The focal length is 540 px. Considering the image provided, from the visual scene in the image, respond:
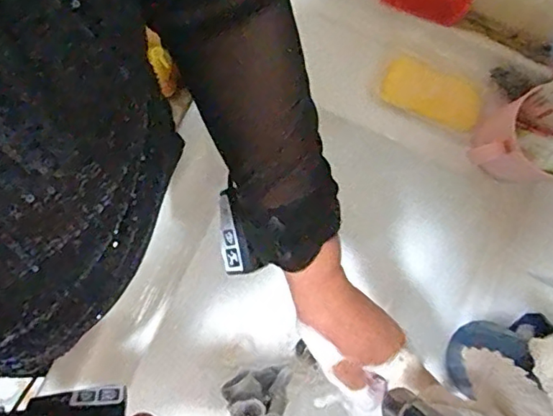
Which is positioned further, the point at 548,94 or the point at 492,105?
the point at 492,105

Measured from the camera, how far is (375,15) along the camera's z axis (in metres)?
0.584

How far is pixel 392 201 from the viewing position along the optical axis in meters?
0.678

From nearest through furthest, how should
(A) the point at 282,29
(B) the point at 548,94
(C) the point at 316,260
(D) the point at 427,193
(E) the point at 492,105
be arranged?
(A) the point at 282,29, (C) the point at 316,260, (B) the point at 548,94, (E) the point at 492,105, (D) the point at 427,193

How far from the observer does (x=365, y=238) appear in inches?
27.48

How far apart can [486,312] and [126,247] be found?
16.20 inches

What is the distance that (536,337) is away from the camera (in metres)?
0.540

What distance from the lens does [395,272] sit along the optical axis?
685 millimetres

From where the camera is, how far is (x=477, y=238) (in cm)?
62.8

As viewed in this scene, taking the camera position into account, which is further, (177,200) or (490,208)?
(490,208)

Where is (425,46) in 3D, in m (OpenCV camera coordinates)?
(0.165, -0.180, 0.592)

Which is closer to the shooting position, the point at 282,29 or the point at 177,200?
the point at 282,29

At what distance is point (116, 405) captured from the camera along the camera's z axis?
40.5 cm

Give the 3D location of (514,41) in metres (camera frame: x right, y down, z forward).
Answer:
(0.256, -0.181, 0.580)

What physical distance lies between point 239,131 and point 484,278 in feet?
1.288

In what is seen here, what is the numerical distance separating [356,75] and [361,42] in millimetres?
37

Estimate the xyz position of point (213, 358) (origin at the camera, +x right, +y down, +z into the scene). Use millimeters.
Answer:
(-77, 175, 664)

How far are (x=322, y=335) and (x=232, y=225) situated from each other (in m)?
0.106

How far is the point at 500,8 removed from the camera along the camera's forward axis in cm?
55.1

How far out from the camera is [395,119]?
24.12 inches

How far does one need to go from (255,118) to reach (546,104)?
308mm

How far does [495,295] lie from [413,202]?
13.3 cm

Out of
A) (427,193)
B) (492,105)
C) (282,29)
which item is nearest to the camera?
(282,29)
